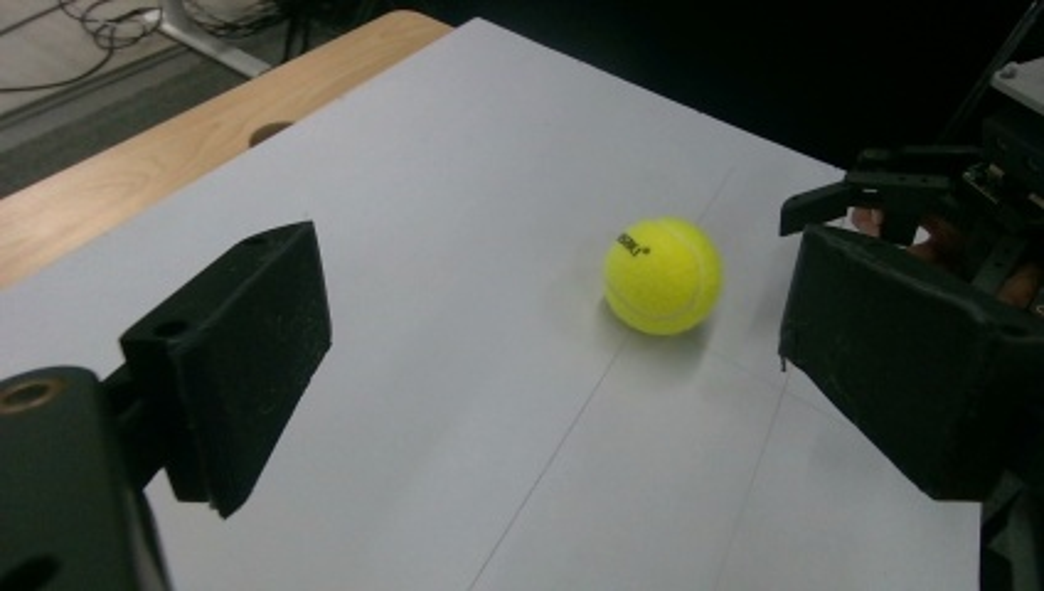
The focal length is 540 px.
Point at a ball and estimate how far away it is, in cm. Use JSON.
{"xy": [663, 274], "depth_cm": 28.1}
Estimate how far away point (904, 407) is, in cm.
7.2
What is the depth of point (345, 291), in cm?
31.9
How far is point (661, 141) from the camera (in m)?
0.46
